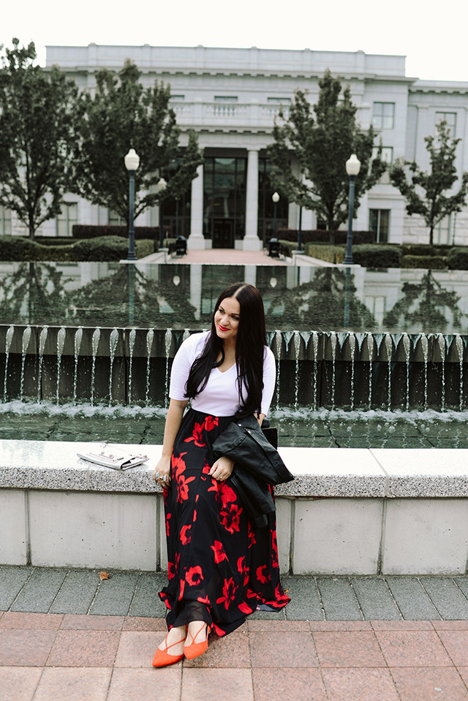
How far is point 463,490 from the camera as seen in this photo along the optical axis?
3898 mm

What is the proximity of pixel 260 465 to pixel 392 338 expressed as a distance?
466cm

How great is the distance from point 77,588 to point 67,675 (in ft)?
2.62

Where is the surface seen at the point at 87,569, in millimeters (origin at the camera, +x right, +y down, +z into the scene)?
(-865, 1290, 4031)

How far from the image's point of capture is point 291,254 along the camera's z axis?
3691 cm

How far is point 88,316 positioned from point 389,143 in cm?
4937

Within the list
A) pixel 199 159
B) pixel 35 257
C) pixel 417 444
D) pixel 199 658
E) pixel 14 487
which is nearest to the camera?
pixel 199 658

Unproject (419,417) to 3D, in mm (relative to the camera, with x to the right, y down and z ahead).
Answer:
(2121, 761, 7820)

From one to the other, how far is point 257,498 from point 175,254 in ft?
112

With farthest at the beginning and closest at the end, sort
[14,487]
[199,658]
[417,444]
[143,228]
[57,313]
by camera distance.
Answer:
[143,228] > [57,313] > [417,444] > [14,487] > [199,658]

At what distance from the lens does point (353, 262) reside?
85.3 feet

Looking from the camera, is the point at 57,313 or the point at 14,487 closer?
the point at 14,487

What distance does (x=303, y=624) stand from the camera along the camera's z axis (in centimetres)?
351

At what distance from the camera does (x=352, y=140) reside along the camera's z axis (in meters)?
30.5

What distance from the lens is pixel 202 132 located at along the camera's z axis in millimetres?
47344

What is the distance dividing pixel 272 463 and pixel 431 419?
4.59m

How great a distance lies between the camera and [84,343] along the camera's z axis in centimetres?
779

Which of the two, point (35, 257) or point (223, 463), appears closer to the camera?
point (223, 463)

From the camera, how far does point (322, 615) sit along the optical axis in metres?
3.60

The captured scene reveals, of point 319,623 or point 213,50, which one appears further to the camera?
point 213,50

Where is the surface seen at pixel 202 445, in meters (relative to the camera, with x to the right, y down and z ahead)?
(-0.18, 0.52, 3.77)

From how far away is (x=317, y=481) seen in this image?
389 cm

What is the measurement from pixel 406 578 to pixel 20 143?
29023 millimetres
